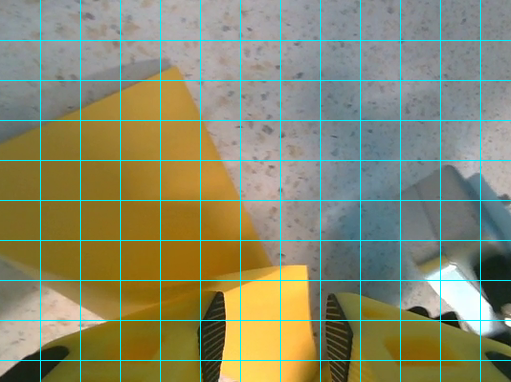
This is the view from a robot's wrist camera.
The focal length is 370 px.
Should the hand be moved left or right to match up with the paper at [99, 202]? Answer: left
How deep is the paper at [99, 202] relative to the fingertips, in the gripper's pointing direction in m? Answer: 0.025
